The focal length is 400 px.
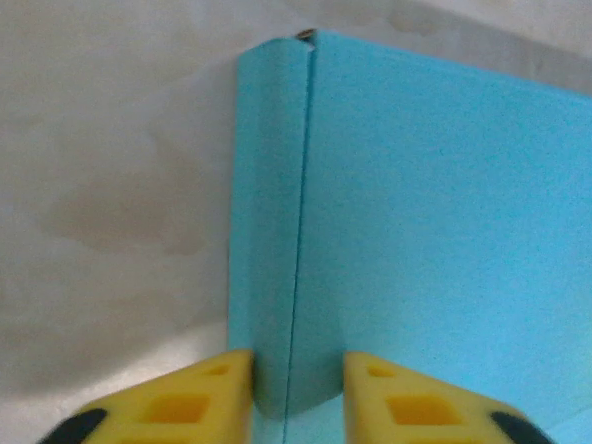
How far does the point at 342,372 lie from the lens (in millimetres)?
100

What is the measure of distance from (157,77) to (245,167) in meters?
0.027

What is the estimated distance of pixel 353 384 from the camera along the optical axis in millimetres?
76

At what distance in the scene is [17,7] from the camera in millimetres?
73

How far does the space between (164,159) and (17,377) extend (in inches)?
2.31

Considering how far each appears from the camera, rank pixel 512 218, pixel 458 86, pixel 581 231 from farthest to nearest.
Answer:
pixel 581 231 > pixel 512 218 > pixel 458 86

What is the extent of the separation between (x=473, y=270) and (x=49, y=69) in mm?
120

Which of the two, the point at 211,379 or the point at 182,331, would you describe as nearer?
the point at 211,379

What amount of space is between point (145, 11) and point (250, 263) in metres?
0.059

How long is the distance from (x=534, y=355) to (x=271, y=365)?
126 millimetres

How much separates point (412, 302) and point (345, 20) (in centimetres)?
7.8

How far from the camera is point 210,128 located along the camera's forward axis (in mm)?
95

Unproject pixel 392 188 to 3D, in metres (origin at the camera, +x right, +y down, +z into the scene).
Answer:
(0.023, -0.008, 0.093)

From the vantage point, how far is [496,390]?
0.488ft

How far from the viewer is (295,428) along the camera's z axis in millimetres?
96

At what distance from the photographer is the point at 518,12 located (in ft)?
0.450

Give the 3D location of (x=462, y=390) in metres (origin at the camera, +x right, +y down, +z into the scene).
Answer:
(0.031, 0.031, 0.071)

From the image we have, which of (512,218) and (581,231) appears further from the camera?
(581,231)

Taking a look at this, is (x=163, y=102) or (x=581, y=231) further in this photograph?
(x=581, y=231)

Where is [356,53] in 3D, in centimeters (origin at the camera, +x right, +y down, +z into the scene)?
(1.2, -3.4, 7.9)

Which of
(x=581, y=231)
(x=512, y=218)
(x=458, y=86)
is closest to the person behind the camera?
(x=458, y=86)

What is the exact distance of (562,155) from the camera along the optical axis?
125mm

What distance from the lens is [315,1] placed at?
10.0 cm
